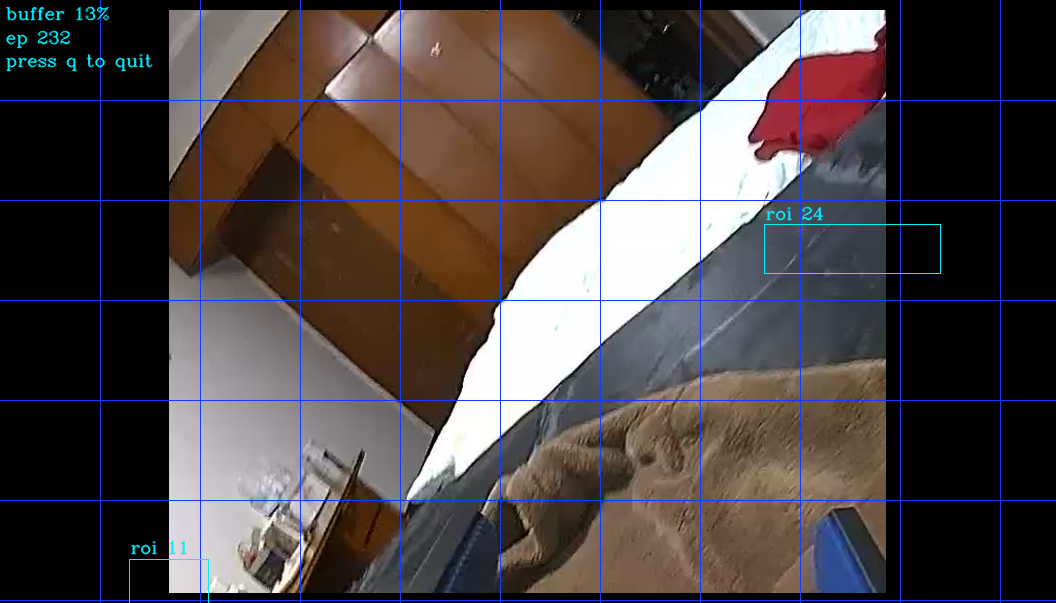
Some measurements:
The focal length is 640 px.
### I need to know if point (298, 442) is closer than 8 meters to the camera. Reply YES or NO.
YES

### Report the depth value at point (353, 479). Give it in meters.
2.71

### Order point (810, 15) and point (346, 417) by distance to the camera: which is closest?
point (810, 15)

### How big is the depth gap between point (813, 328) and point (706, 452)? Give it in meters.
0.05

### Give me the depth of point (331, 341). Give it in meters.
4.37

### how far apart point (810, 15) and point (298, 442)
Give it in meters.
3.21

